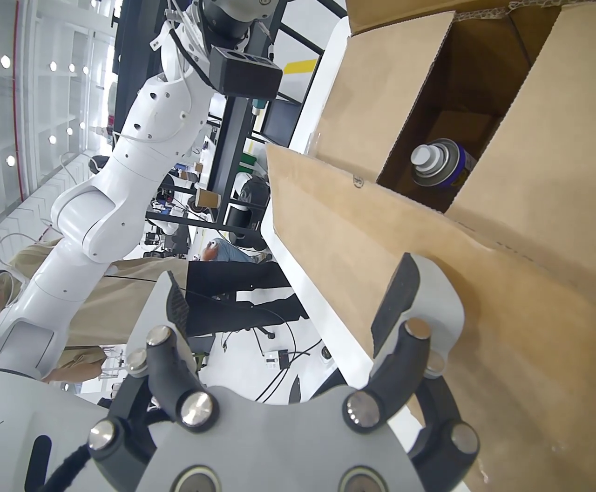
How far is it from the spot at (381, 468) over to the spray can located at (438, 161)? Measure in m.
0.198m
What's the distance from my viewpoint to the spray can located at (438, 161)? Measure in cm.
17.1cm
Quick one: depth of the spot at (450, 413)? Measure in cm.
6.6cm
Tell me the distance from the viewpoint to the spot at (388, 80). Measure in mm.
171mm
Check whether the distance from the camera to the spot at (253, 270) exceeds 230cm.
no
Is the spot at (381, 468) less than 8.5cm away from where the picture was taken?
yes
